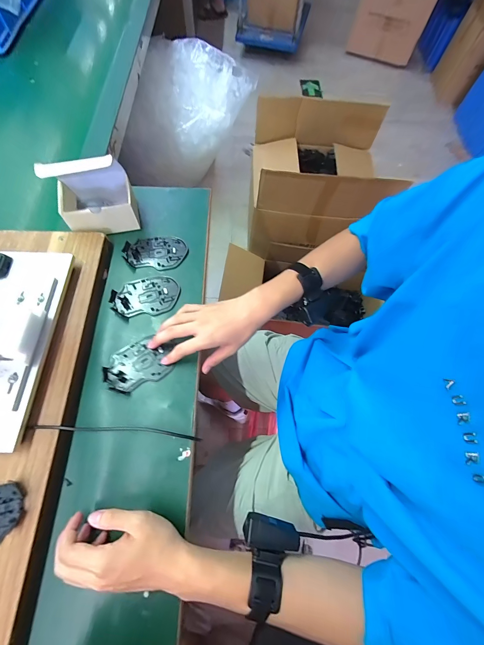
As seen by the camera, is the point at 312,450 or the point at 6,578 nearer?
the point at 6,578

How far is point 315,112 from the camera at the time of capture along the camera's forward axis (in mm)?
1070

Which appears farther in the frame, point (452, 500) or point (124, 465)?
point (124, 465)

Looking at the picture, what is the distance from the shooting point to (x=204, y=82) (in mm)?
1090

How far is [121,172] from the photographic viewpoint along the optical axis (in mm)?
511

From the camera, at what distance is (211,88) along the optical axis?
1086 millimetres

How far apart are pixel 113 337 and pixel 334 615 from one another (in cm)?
46.4

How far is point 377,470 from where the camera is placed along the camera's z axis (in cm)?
32.2

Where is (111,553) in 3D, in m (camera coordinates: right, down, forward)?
(-0.142, 0.252, 0.294)

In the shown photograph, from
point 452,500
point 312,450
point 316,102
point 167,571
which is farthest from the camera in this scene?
point 316,102

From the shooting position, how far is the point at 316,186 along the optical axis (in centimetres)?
90.9

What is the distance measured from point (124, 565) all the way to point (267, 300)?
1.202 ft

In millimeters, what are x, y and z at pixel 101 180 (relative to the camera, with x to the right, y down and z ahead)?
(-266, -268, 511)

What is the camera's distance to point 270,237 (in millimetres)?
1155

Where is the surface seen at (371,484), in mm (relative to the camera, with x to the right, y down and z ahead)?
(159, 199, 332)

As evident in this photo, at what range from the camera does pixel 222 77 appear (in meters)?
1.122

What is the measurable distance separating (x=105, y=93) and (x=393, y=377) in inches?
45.91

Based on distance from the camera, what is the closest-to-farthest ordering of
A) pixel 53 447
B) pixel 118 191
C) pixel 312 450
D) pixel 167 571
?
pixel 167 571, pixel 53 447, pixel 312 450, pixel 118 191

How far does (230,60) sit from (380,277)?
1.244m

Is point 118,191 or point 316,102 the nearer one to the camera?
point 118,191

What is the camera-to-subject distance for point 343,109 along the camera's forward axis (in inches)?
41.34

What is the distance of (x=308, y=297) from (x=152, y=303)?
27.0cm

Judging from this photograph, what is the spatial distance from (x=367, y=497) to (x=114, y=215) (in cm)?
59.3
